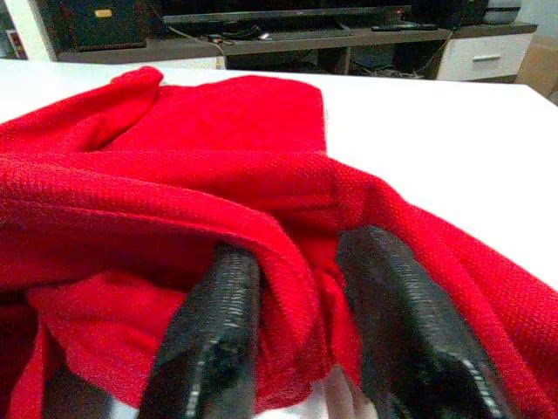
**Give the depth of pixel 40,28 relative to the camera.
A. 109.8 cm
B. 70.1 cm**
A

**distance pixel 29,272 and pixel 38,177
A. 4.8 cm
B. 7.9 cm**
A

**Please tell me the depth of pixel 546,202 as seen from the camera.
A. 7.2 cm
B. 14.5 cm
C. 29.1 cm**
C

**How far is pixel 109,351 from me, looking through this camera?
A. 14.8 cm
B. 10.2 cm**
B

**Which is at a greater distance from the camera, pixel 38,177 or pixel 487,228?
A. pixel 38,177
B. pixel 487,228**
B

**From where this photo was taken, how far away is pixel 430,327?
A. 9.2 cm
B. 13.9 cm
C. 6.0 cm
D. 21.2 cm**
C

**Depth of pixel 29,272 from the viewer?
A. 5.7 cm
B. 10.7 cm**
B

